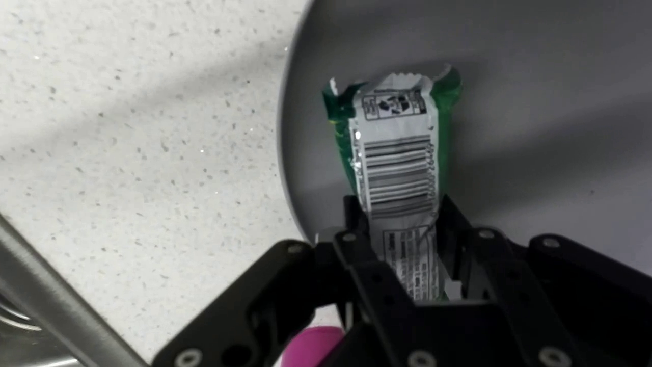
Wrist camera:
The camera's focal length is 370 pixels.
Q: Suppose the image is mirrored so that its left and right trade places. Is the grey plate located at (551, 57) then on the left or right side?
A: left
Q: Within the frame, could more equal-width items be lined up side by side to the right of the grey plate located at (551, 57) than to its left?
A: no
